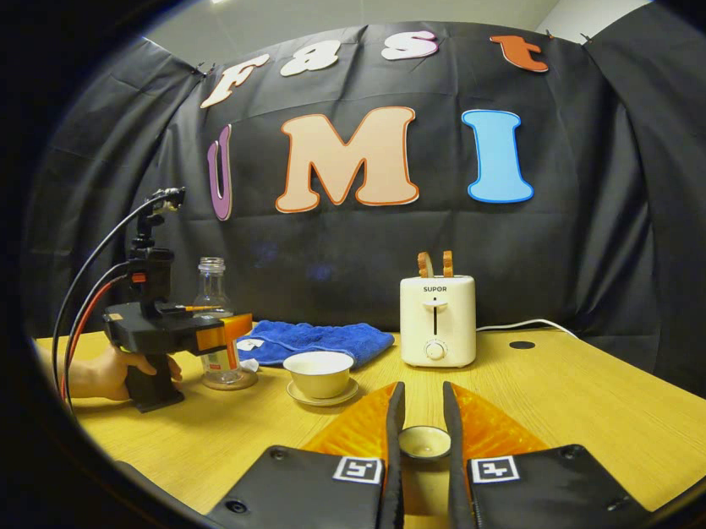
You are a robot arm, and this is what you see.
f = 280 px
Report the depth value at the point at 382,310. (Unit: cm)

69.5 cm

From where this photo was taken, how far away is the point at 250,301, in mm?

820 mm

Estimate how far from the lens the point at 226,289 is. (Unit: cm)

85.0 cm

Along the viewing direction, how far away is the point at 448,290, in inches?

15.8 in

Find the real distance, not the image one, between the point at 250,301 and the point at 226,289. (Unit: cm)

11.7 cm

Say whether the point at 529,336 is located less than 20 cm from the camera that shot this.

no

